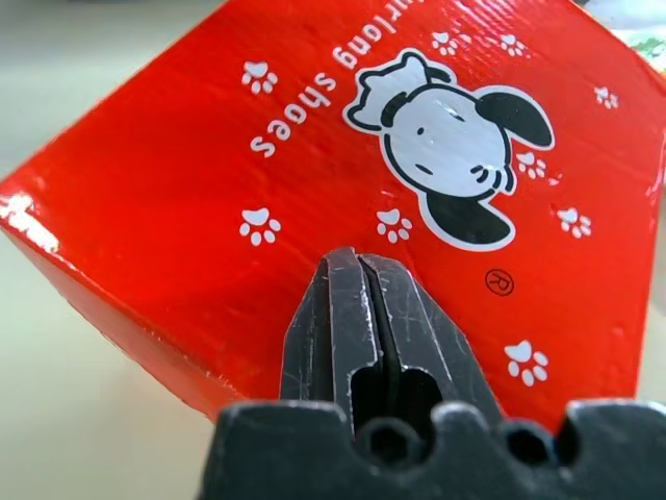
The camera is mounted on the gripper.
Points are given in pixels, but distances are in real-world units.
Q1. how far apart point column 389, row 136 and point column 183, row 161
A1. Just about 0.067 m.

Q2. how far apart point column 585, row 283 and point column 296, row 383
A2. Just about 0.110 m.

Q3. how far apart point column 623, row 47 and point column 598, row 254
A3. Just about 0.129 m.

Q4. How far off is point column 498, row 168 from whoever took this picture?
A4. 0.142 m or so.

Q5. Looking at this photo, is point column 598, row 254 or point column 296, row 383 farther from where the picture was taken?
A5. I'd go with point column 598, row 254.

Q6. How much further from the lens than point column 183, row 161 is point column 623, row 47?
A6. Around 0.082 m deeper.

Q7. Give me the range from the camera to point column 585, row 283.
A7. Around 0.130 m.

